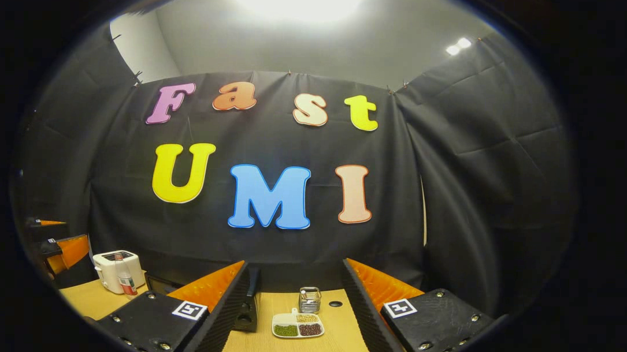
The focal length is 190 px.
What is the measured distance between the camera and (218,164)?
0.73m

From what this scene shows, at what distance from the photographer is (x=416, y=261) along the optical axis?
0.66m

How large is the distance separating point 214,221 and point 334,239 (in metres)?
0.50

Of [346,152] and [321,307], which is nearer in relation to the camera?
[321,307]

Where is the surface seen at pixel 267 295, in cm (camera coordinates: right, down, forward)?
(-17.5, 55.9, 60.1)

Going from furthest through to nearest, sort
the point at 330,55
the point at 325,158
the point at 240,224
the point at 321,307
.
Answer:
the point at 330,55 → the point at 325,158 → the point at 240,224 → the point at 321,307

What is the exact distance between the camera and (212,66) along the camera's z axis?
157.2cm

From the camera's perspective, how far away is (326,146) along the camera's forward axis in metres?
0.84

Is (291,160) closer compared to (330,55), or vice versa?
(291,160)

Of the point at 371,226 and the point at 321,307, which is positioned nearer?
the point at 321,307

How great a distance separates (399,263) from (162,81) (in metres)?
1.86

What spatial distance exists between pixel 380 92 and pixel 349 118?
0.43 metres

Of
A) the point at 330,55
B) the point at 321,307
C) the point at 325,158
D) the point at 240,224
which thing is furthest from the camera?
the point at 330,55

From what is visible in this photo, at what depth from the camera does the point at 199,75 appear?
902 millimetres

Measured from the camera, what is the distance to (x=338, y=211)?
756 mm

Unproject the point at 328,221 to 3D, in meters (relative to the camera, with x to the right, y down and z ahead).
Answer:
(0.064, 0.209, 0.737)

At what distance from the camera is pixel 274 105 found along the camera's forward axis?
884 millimetres

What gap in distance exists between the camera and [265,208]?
699 millimetres

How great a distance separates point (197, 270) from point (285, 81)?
1220 mm

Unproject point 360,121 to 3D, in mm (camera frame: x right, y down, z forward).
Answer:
(257, -330, 932)

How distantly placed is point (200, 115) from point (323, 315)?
1.17m

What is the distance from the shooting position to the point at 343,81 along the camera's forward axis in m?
1.08

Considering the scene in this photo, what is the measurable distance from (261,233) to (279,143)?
17.57 inches
